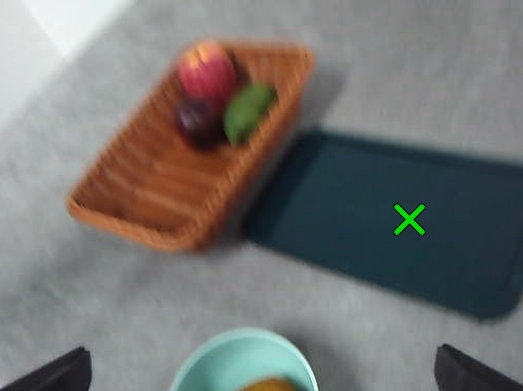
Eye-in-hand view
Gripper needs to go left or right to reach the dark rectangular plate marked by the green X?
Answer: right
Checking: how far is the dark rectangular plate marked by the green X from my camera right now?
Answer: 44 cm
